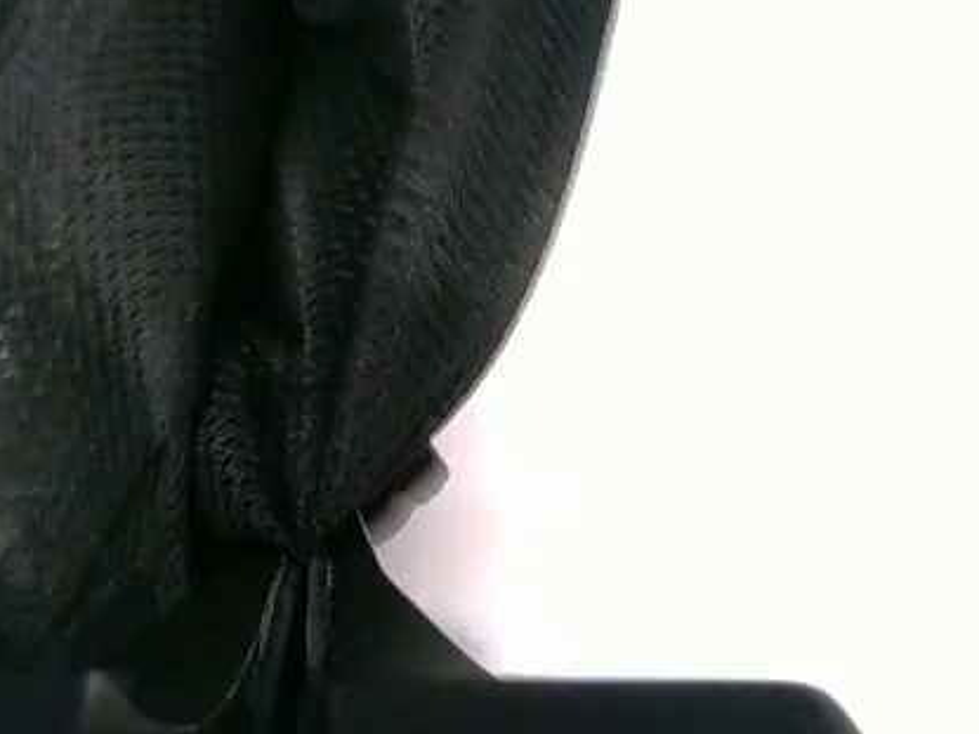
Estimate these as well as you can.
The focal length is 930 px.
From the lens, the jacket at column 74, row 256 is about 13 centimeters away.
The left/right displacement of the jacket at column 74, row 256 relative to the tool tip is 3 centimeters left.
